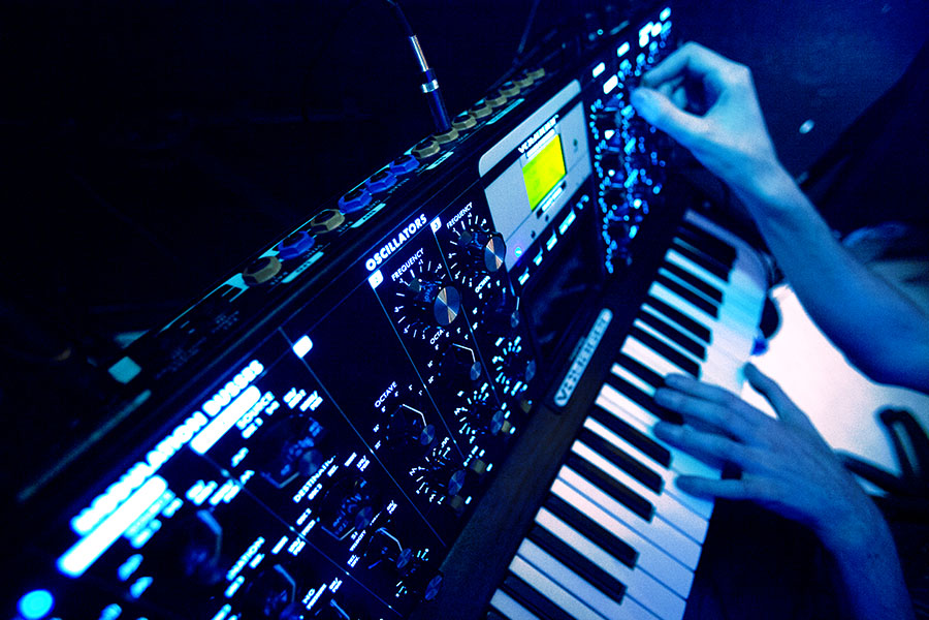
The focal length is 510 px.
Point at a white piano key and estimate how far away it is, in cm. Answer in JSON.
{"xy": [636, 521], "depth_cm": 42.8}
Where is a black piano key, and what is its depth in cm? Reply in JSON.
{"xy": [577, 563], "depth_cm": 39.6}
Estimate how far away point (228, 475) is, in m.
0.24
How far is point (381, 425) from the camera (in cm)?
29.8
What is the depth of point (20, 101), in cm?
35.3
